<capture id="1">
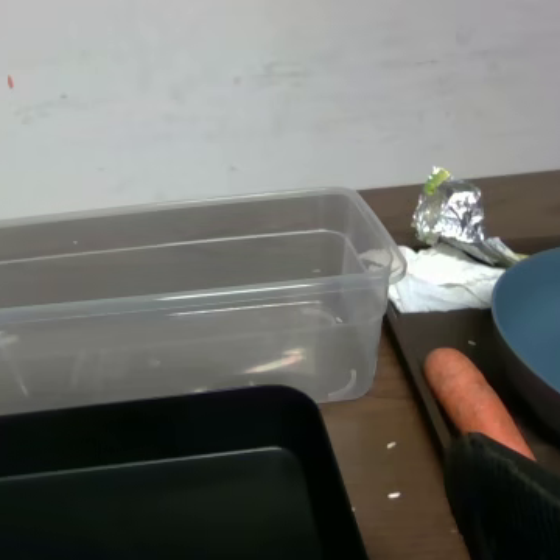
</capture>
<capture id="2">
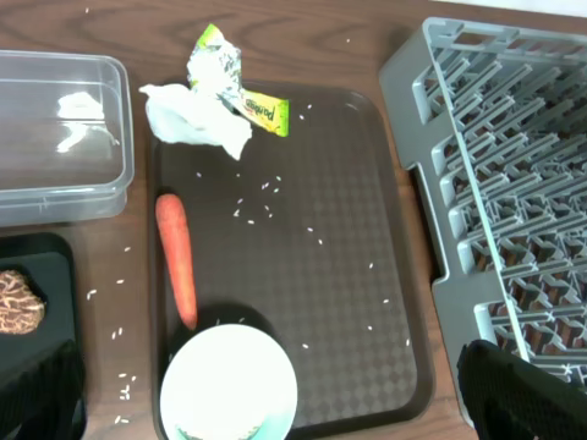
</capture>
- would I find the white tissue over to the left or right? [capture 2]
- Left
